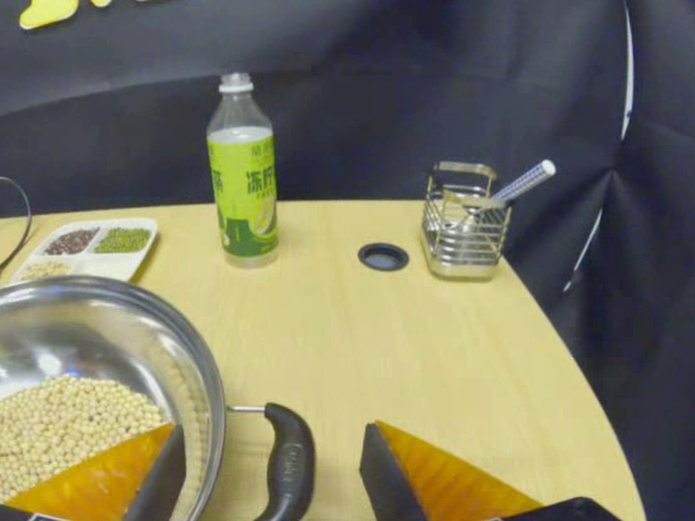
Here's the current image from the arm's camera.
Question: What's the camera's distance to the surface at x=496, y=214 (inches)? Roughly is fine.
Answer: 15

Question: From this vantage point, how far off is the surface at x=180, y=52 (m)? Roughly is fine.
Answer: 0.51

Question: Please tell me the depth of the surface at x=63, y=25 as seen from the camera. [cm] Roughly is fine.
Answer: 43

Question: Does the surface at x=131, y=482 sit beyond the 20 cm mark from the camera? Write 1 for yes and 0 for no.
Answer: 0

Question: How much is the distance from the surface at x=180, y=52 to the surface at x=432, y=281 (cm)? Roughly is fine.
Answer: 52

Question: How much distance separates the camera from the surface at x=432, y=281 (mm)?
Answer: 398

